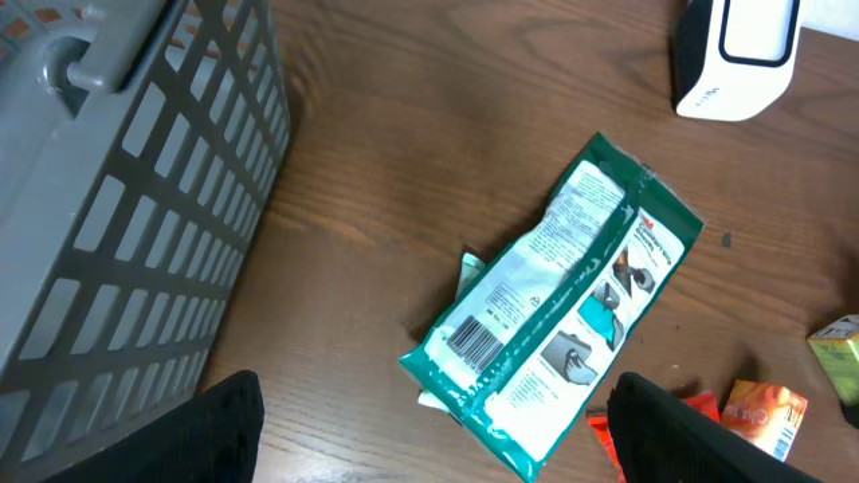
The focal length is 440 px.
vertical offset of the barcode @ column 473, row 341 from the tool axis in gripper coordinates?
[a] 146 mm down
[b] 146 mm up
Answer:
a
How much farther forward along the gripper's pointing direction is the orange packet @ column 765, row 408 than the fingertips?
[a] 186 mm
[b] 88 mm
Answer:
a
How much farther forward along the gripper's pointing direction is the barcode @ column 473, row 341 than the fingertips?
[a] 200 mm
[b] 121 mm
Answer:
a
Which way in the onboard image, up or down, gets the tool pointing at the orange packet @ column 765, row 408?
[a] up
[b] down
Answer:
b
